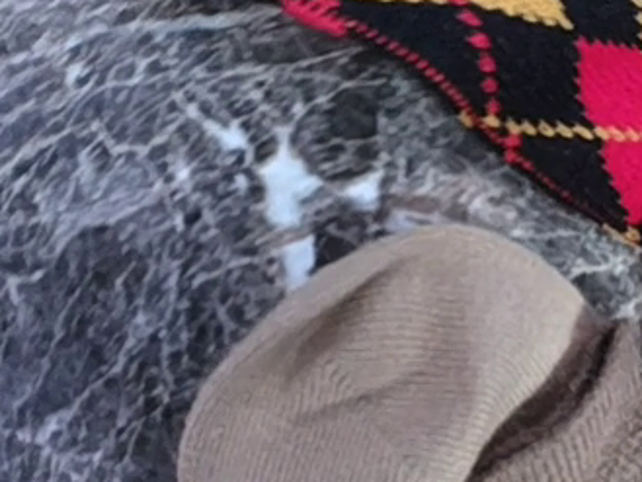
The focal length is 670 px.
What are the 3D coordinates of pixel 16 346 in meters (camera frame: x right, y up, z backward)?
(-0.044, -0.015, -0.089)

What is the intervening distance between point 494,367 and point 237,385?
3.7 centimetres

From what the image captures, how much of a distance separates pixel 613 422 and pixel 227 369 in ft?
0.21

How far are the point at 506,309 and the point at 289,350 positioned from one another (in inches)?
1.28

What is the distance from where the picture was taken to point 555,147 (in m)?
0.10

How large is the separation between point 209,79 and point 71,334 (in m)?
0.04

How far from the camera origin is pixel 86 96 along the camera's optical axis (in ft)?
0.30

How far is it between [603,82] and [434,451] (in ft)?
0.20

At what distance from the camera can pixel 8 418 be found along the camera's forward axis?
3.49 inches

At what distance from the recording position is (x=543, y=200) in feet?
0.35

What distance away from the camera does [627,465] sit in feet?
0.33

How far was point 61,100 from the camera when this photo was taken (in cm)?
9.0

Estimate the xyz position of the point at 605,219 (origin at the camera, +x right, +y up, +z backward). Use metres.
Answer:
(0.045, 0.003, -0.098)

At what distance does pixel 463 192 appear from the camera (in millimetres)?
103

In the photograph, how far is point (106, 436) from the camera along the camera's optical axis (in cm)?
9.2

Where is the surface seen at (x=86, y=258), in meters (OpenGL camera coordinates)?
(-0.033, -0.003, -0.091)

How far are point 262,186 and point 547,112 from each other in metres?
0.04

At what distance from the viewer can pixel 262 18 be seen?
9.6 cm
